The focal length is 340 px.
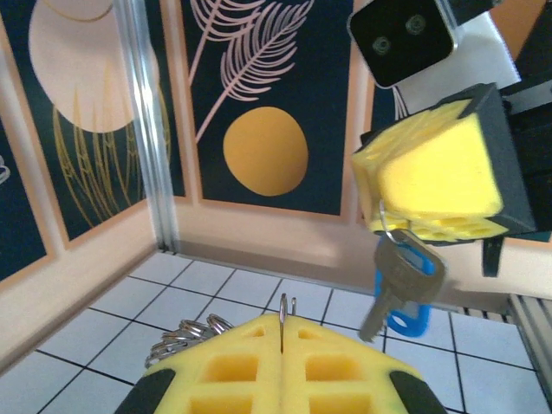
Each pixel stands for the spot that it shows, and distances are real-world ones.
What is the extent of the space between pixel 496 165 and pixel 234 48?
59.0cm

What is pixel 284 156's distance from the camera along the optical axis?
0.669 meters

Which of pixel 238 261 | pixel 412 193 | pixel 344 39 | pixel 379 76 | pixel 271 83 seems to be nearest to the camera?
pixel 412 193

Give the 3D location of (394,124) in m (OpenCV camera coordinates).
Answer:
(0.055, -0.039, 0.159)

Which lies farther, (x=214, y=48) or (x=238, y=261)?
(x=238, y=261)

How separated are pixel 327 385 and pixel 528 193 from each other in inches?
5.35

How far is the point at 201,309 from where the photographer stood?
59.4cm

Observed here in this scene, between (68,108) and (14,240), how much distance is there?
0.224 m

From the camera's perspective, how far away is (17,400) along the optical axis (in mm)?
438

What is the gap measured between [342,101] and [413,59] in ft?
1.449

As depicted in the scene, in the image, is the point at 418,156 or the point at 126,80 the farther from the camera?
the point at 126,80

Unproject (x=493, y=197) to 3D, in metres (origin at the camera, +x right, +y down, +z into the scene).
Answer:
(0.070, -0.003, 0.109)

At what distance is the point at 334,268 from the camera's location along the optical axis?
2.377 ft

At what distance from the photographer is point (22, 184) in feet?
1.645

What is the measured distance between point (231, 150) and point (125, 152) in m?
0.216

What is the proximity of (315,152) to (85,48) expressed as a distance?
1.433 feet

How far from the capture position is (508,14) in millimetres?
474

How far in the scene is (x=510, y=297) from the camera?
613 mm

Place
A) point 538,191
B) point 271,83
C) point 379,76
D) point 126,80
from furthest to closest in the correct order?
point 126,80 → point 271,83 → point 379,76 → point 538,191

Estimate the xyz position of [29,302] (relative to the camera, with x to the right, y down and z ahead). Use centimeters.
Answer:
(-38.7, 15.0, 53.0)

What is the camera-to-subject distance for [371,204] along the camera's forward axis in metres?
0.121

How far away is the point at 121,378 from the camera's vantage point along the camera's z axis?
46.8 cm
